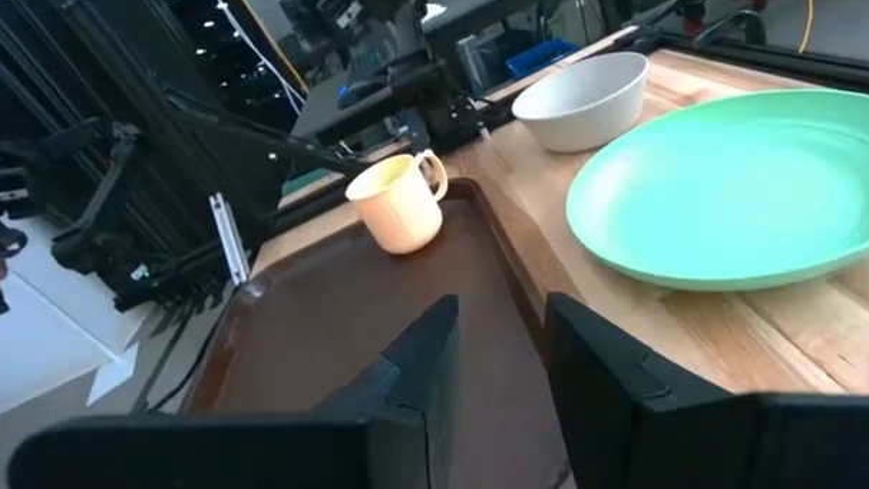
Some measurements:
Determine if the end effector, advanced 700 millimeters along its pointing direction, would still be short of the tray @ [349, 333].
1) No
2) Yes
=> 1
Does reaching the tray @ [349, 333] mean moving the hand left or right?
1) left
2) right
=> 1
